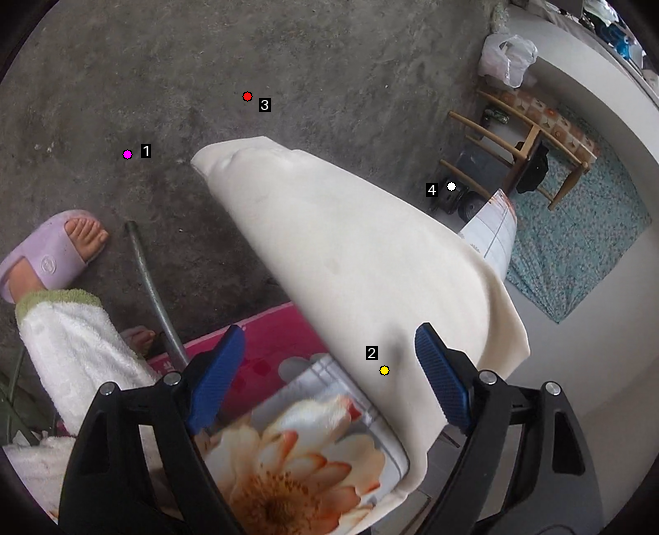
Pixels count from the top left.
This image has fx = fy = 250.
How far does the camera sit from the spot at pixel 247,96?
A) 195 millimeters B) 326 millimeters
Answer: B
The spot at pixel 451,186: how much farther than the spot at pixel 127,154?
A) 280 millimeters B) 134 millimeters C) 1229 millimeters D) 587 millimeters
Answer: C
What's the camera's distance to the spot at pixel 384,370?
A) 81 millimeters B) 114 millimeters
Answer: B
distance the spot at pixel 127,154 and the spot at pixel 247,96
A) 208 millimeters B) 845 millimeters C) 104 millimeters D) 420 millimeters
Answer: A
